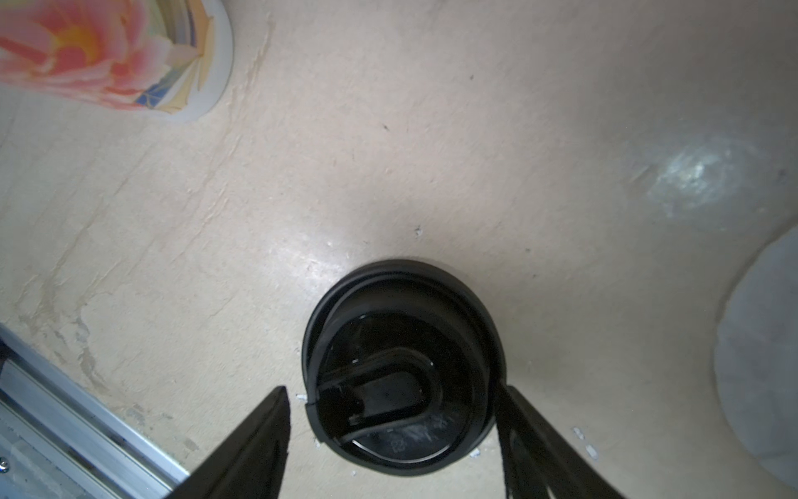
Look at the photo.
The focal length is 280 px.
* **the black domed plastic lid side-to-side offset from the fingertips:** right by 0.003 meters
* **fingertip approach distance the black domed plastic lid:** 0.012 meters
